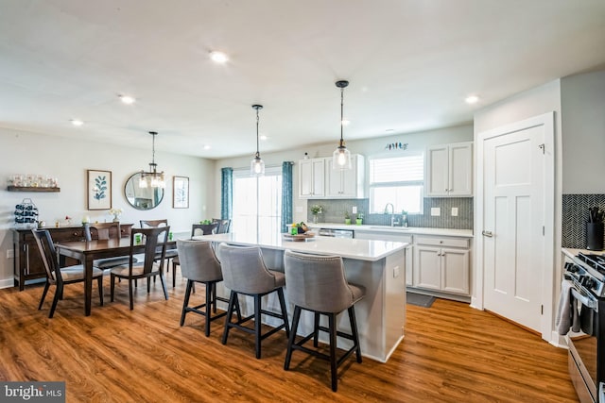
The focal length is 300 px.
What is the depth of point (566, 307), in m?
2.055
